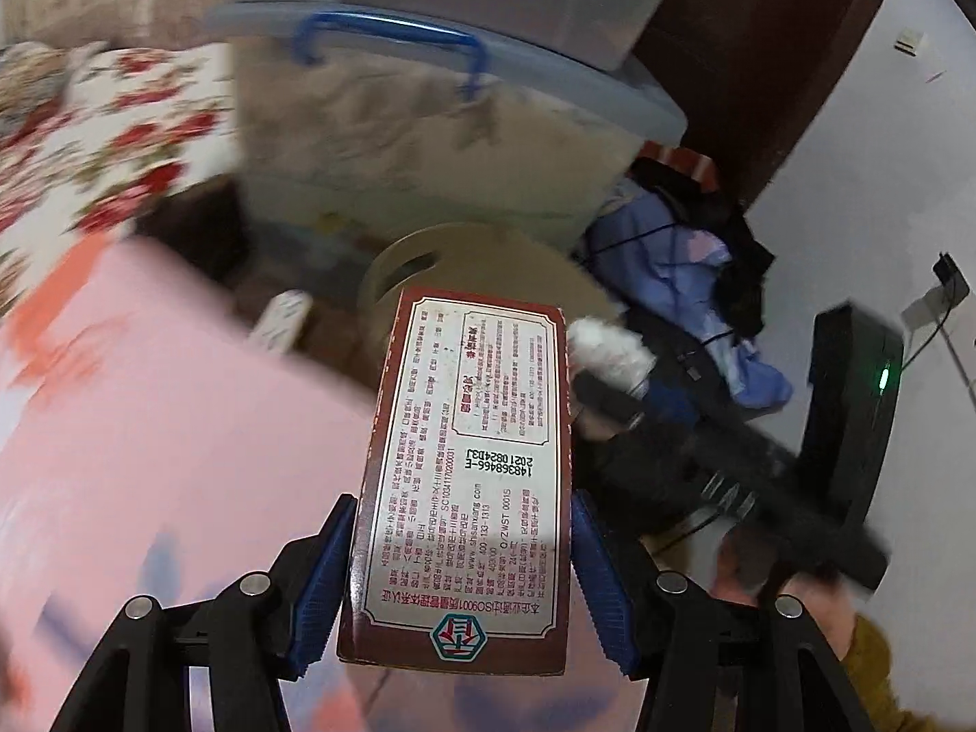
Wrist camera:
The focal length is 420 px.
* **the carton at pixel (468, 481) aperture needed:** 5.7 cm
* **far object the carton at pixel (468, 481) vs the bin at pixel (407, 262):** The bin
